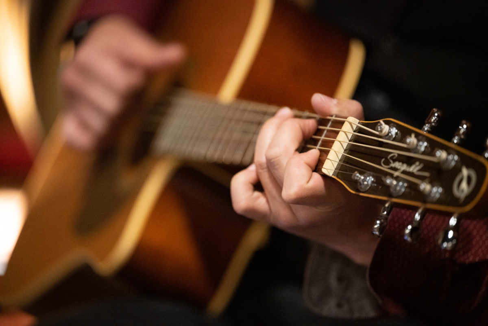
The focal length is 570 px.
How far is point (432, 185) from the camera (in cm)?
42.5
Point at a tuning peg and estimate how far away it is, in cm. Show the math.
Location: (449, 234)
Edge pixels: (443, 249), (457, 213)
Size in pixels = √((457 − 443)² + (249 − 213)²) = 39 px
Real size ≈ 2.8 cm
Distance from the camera = focal length × real size / size in pixels = 570 × 2.8 / 39 = 40.9 cm
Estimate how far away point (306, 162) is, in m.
0.480
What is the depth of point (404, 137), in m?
0.450
